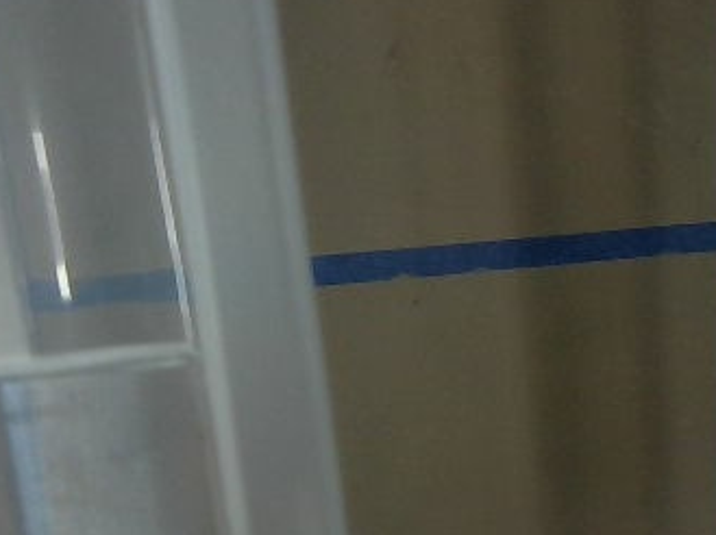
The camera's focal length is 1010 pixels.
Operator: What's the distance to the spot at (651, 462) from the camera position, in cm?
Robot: 33.8 centimeters
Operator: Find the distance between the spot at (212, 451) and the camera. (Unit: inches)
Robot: 13.1 inches
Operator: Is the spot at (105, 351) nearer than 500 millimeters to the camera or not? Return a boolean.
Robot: true
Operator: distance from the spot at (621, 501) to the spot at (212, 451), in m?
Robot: 0.137 meters
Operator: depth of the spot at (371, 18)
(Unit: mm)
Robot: 299 millimeters
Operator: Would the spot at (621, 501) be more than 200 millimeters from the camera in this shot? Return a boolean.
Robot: true
